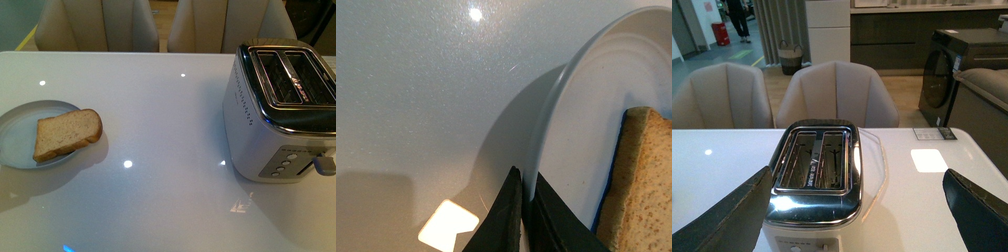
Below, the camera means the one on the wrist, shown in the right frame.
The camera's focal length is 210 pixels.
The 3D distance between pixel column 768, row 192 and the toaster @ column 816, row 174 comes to 24 cm.
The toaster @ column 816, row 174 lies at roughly 33 cm from the camera.
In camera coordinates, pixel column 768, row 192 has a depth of 9 cm.
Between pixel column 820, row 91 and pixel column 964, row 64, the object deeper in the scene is pixel column 964, row 64.
